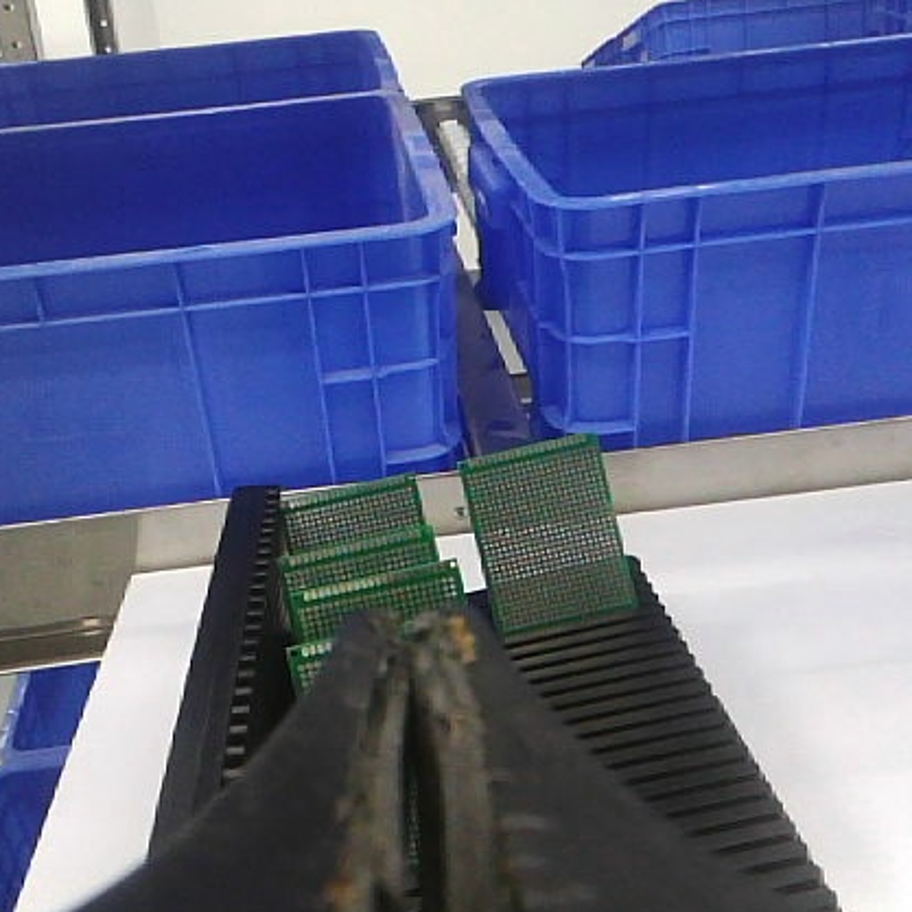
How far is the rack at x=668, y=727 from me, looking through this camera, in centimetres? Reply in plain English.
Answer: The rack at x=668, y=727 has a depth from the camera of 37.2cm.
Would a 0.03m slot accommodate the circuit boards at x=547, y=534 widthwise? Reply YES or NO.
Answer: NO
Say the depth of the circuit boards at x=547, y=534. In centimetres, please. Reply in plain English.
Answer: The camera sees the circuit boards at x=547, y=534 at a depth of 44.5cm.
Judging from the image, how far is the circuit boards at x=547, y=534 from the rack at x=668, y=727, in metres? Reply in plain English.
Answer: The estimated distance from the rack at x=668, y=727 to the circuit boards at x=547, y=534 is 0.100m.
